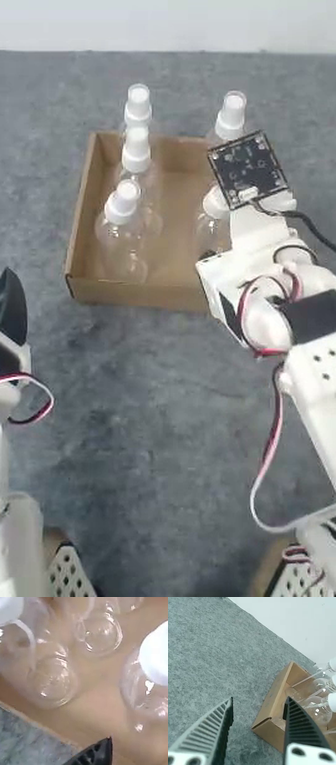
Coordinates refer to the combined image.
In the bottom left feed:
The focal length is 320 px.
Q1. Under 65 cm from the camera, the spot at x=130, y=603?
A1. Yes.

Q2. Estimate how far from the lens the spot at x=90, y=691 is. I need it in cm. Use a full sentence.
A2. Seen from the camera, the spot at x=90, y=691 lies at a depth of 24.4 cm.

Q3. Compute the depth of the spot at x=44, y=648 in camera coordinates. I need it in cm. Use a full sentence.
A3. The range from the camera to the spot at x=44, y=648 is 18.3 cm.

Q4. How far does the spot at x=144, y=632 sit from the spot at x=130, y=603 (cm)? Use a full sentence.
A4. Between the spot at x=130, y=603 and the spot at x=144, y=632, the distance is 2.8 cm.

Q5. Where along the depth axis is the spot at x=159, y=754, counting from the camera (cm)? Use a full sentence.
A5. From where the picture was taken, the spot at x=159, y=754 is about 22.0 cm away.

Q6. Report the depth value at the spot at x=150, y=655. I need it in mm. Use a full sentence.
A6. The estimated depth of the spot at x=150, y=655 from the camera is 122 mm.

